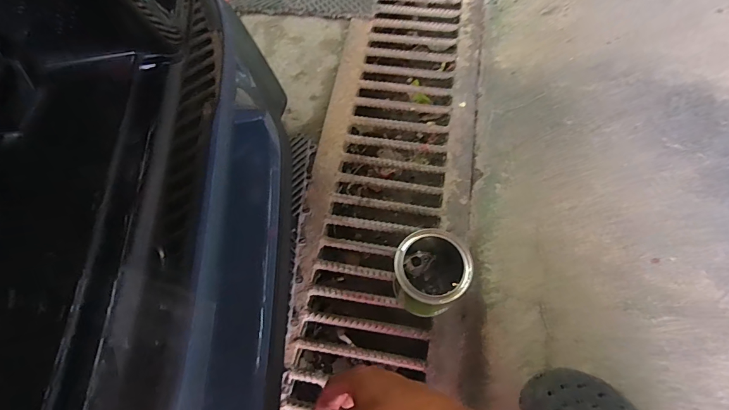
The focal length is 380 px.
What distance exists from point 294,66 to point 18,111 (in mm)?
755

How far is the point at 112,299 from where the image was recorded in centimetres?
18.3

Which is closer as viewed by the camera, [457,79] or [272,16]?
[457,79]

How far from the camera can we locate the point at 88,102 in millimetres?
243

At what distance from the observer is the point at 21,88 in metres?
0.212

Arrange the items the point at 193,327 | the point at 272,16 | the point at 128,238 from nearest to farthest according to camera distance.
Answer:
the point at 128,238
the point at 193,327
the point at 272,16

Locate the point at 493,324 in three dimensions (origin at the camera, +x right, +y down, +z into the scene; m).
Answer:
(0.212, 0.195, 0.618)

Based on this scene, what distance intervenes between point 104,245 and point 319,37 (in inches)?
34.28

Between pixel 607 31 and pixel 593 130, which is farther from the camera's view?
pixel 607 31

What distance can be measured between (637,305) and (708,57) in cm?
55.9

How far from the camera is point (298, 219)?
28.06 inches

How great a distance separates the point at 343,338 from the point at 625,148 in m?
0.637

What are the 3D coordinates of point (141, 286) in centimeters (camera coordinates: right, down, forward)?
(-11.5, 4.2, 19.5)

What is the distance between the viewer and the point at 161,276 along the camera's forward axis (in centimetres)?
21.4

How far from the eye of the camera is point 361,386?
1.320 feet

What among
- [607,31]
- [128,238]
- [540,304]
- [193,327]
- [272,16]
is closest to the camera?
[128,238]

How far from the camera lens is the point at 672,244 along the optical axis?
61.8 centimetres

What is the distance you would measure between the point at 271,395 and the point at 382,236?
44.7 cm

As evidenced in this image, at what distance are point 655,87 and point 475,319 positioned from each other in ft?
1.919

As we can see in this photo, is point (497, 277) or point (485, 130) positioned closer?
point (497, 277)

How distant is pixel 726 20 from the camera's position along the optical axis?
2.642ft

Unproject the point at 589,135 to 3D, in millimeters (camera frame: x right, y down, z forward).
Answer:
(431, -134, 724)

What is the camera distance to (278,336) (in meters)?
0.431
